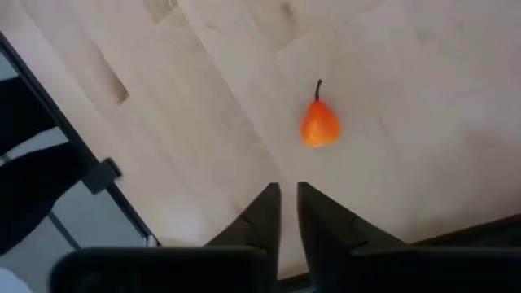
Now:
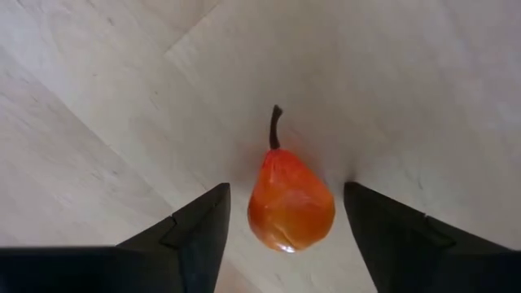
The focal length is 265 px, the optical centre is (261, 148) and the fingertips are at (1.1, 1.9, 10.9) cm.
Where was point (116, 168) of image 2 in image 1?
[235, 109]
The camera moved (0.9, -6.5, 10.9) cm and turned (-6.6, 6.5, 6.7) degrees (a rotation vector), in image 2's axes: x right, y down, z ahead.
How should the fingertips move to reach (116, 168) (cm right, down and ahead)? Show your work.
In image 1: (235, 109)
Lens distortion: small
Without the rotation = (235, 109) rotated by (6.6, -6.5, -6.7) degrees = (197, 81)
Parallax in y = 81 - 168 = -87 px
Pixels from centre = 81 - 148 = -67 px
Depth = (focal length * move down - pixels from centre * move ahead) / parallax = (265 * (-6.5) - (-67) * 10.9) / (-87) = (-1722.5 - (-730.3)) / (-87) = -992.2 / (-87) = 11.4 cm
Right of the camera = (x - centre x) * depth / focal length = (116 - 261) * 11.4 / 265 = -6.2 cm
Down from the camera = (y - centre y) * depth / focal length = (168 - 148) * 11.4 / 265 = 0.9 cm
From the fingertips = (right, down, depth) - fingertips = (-6.2, 0.9, 11.4) - (1.1, 1.9, 10.9) = (-7.3, -1.0, 0.5) cm
Between the fingers? no
